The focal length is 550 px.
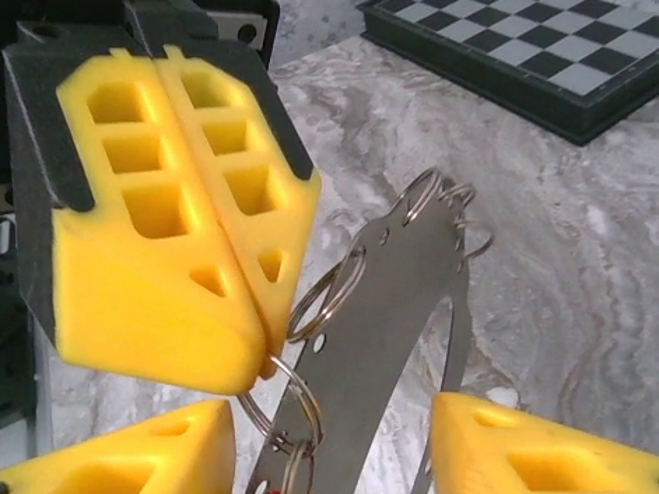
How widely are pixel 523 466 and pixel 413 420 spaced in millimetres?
300

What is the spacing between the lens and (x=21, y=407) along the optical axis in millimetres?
416

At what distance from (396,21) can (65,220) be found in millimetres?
644

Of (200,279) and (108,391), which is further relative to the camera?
(108,391)

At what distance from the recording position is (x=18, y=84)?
0.091m

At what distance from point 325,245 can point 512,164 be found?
190mm

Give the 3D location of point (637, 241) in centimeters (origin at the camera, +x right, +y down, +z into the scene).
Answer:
(23.7, -0.5, 42.0)

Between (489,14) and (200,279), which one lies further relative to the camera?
(489,14)

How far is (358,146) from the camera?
56.7 centimetres

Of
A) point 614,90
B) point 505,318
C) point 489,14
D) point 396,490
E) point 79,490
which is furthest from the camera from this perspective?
point 489,14

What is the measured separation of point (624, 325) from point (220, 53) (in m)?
0.357

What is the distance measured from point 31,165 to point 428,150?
1.575 ft

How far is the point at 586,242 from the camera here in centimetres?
42.8

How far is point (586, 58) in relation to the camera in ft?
1.725

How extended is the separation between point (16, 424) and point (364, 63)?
53.1 cm

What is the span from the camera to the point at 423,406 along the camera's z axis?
1.200ft

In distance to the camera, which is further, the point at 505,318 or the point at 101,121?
the point at 505,318

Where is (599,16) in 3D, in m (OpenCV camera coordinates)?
(0.292, -0.249, 0.574)

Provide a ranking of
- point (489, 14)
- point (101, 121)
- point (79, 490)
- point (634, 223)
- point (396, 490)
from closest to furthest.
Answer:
point (79, 490), point (101, 121), point (396, 490), point (634, 223), point (489, 14)

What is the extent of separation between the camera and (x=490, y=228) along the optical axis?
457 mm

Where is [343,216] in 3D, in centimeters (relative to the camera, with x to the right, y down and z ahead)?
(1.3, -2.9, 50.0)

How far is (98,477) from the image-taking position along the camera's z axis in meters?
0.074

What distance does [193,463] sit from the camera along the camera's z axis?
72mm
